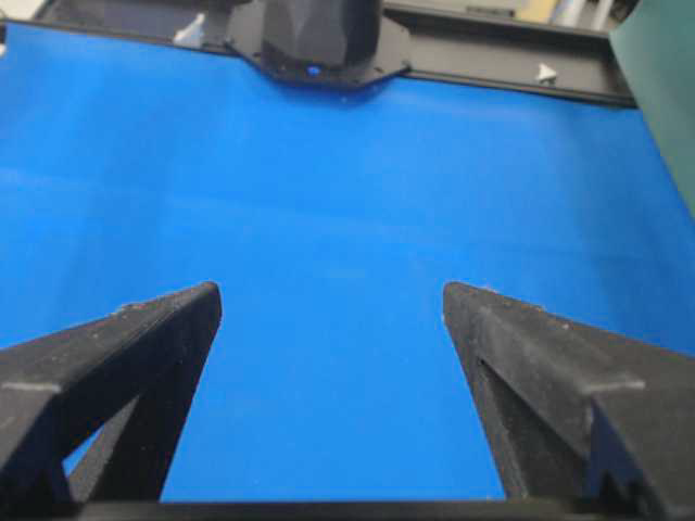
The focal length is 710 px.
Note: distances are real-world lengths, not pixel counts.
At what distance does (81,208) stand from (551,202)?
15.72 inches

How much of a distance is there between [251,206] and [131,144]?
0.13 m

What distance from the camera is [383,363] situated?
48.1 cm

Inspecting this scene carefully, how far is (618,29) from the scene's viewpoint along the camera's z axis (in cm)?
86.5

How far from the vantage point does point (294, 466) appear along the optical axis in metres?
0.42

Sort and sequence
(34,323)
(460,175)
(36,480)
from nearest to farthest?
(36,480) → (34,323) → (460,175)

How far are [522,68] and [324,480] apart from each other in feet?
1.88

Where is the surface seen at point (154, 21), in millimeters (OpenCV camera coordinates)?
(-208, -275, 780)

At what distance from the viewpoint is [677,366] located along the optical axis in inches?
3.90

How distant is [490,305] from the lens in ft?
0.45

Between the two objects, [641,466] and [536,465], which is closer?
[641,466]

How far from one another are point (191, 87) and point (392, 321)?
1.094 ft

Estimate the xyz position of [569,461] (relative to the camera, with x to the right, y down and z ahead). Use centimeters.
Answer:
(3.7, 3.1, 11.5)

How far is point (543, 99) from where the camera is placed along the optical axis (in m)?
0.76

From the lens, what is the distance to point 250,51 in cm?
72.4

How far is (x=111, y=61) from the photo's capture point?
2.292ft

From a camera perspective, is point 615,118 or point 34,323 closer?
point 34,323

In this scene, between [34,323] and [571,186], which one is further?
[571,186]

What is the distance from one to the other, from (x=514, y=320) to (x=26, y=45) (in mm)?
706

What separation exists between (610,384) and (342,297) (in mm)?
426

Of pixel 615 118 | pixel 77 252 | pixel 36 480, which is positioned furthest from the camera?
pixel 615 118

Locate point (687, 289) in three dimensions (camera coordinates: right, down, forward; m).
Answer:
(0.283, 0.016, 0.579)

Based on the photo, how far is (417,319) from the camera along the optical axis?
51.3 centimetres
